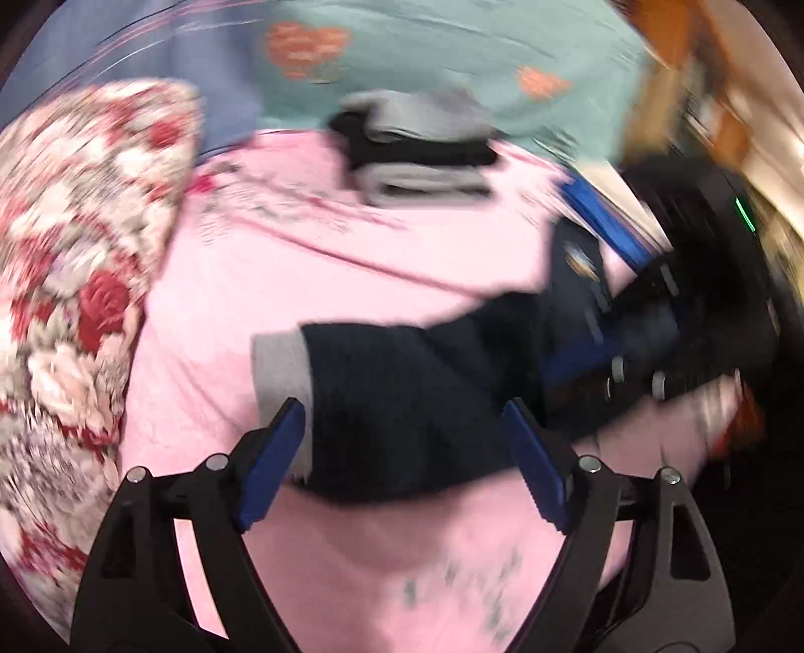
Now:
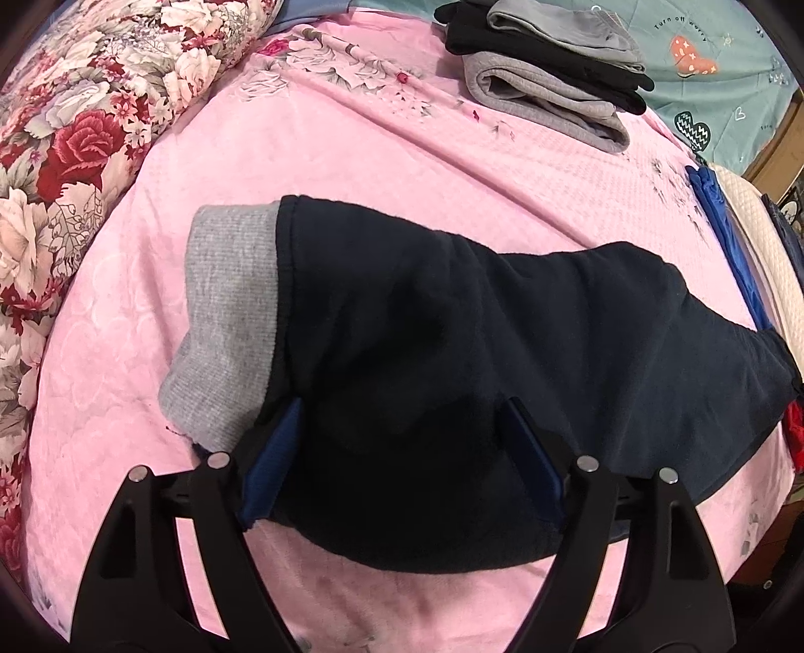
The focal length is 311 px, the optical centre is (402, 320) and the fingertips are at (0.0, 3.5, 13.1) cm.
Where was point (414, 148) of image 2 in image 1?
[343, 264]
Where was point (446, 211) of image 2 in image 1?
[383, 305]
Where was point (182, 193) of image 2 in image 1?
[194, 331]
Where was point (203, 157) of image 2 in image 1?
[197, 301]
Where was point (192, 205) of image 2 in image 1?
[208, 340]
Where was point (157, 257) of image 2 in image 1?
[200, 382]
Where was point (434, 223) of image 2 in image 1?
[377, 315]
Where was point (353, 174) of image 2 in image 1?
[310, 292]
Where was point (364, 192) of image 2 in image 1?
[323, 305]
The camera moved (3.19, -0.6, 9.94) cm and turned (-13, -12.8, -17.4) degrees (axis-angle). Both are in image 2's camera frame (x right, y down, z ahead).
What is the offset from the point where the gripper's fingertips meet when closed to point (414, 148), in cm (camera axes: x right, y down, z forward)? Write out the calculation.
Same point in image 1: (343, 264)
Lens distortion: too large to triangulate
Estimated depth ≈ 21.3 cm
Right of the camera ≈ 0.9 cm
Down from the camera ≈ -13.2 cm
Offset = (right, down, depth) - fingertips = (0.9, -13.2, 21.3) - (0.0, 3.5, 13.1) = (0.9, -16.7, 8.2) cm
Between the fingers? no
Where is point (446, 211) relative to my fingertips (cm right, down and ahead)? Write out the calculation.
Same point in image 1: (383, 305)
Lens distortion: too large to triangulate
Estimated depth ≈ 19.0 cm
Right of the camera ≈ 2.9 cm
Down from the camera ≈ -7.0 cm
Offset = (right, down, depth) - fingertips = (2.9, -7.0, 19.0) - (0.0, 3.5, 13.1) = (2.9, -10.5, 5.9) cm
Between the fingers? no
